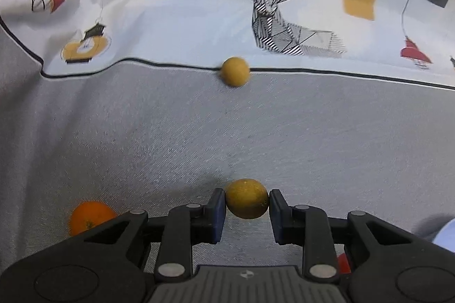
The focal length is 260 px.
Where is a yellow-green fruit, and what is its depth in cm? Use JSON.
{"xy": [247, 197], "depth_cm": 13.9}
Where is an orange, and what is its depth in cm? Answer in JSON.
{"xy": [89, 214], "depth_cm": 14.2}
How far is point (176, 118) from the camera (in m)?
0.220
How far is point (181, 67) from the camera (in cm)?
24.5
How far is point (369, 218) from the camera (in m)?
0.088
